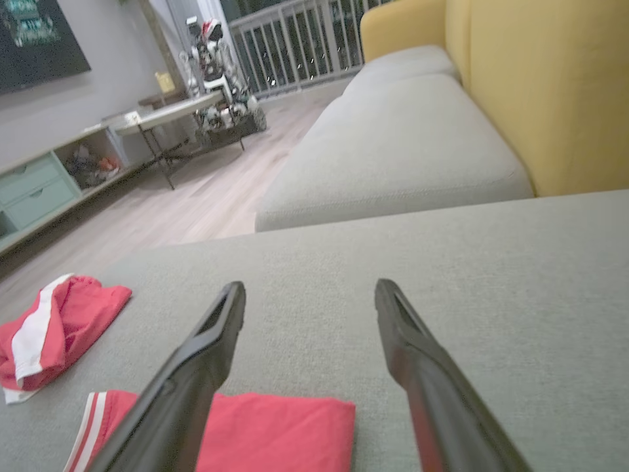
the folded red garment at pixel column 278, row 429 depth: 23cm.
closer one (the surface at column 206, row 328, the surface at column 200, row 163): The surface at column 206, row 328.
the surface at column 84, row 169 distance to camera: 237cm.
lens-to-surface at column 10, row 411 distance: 35cm.
